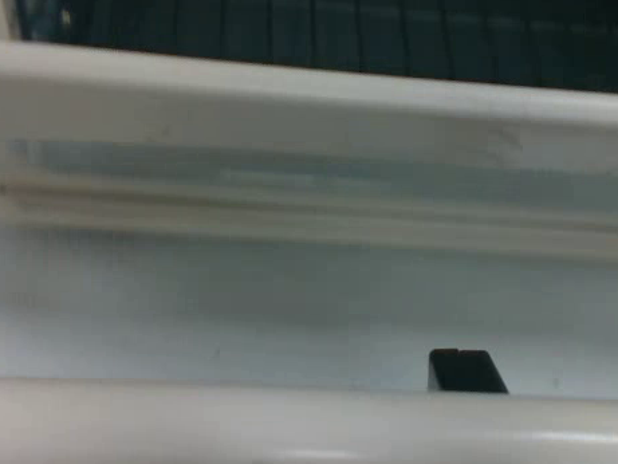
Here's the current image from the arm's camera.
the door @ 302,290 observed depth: 38.4 cm
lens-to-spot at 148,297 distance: 37.2 cm
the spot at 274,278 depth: 38.7 cm
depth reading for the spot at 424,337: 37.7 cm
